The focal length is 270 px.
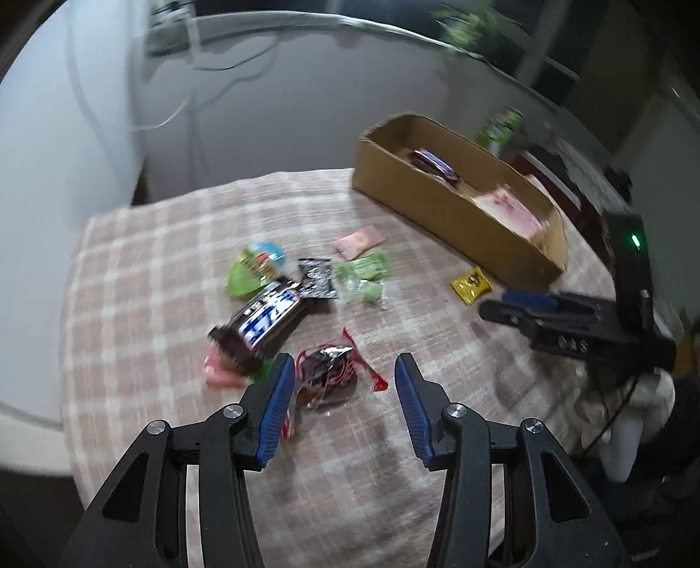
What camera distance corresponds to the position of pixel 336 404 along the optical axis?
0.17m

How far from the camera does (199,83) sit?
15.44 inches

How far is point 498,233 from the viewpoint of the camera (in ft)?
0.73

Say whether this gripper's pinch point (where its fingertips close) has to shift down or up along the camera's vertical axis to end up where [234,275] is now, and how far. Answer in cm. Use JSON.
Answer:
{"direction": "up", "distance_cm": 4.6}

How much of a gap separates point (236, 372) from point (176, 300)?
0.260 ft

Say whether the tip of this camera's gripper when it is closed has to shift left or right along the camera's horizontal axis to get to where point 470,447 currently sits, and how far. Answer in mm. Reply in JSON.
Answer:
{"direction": "right", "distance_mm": 35}

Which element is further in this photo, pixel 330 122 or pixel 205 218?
pixel 330 122

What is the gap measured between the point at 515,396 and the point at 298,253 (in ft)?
0.76

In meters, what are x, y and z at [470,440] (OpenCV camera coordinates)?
(0.036, 0.043, 0.062)

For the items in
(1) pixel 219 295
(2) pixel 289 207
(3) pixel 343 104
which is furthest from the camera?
(3) pixel 343 104

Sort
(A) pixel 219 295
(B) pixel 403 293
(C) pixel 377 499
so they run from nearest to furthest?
(C) pixel 377 499, (A) pixel 219 295, (B) pixel 403 293

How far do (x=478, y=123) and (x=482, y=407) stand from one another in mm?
1010

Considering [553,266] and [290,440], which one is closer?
[290,440]

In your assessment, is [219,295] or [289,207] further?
[289,207]

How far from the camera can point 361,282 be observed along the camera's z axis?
0.22 metres

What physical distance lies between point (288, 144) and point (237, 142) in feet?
0.45

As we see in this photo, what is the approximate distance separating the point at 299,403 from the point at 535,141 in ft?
4.81

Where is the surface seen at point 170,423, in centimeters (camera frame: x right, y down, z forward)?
(-11.6, 8.9, 13.5)

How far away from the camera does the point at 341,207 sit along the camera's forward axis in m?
0.27

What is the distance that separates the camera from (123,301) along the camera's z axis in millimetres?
167

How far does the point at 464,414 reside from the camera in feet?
0.24

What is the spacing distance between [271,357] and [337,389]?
0.05m

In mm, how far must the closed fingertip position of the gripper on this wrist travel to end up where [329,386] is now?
29

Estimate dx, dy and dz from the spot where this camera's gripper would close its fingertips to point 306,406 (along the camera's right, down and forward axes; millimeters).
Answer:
(-24, 41, 32)

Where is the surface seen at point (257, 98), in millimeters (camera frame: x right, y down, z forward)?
(-204, -452, 490)

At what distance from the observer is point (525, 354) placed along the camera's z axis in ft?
0.71

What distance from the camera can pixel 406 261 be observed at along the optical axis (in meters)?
0.25
